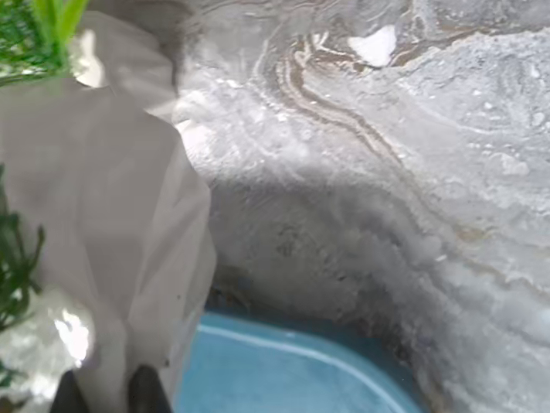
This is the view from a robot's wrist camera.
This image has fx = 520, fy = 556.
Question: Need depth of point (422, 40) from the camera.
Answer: 27.3 centimeters

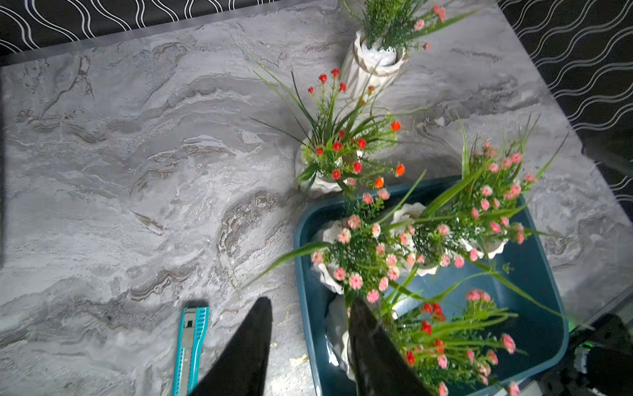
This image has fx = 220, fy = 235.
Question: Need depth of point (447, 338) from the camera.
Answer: 19.2 centimeters

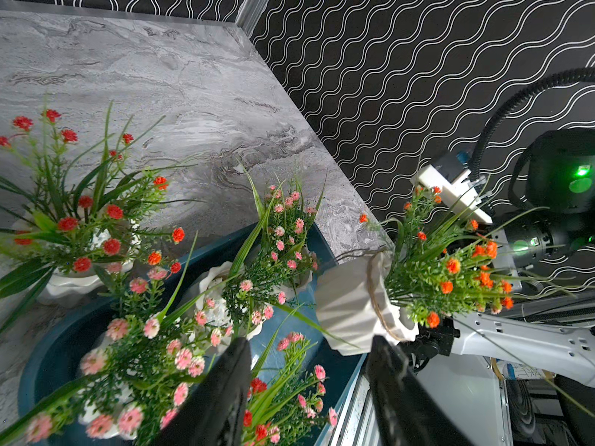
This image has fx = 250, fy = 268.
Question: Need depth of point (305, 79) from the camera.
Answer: 67.7 centimeters

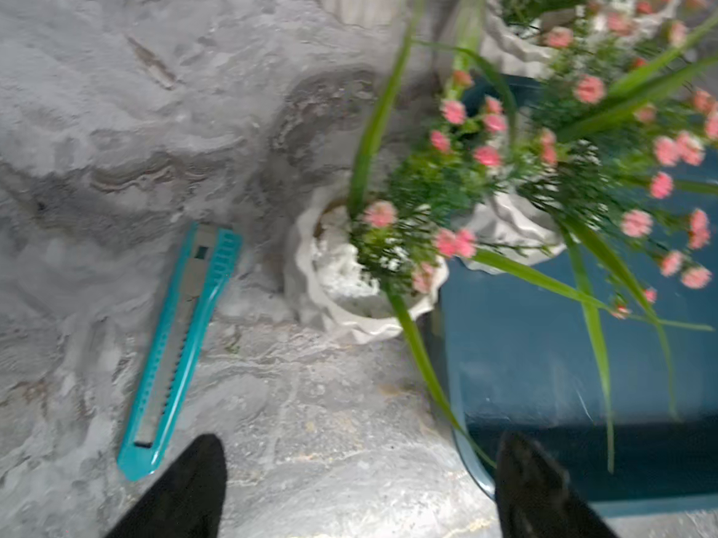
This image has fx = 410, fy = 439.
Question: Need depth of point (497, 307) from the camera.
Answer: 31.5 centimeters

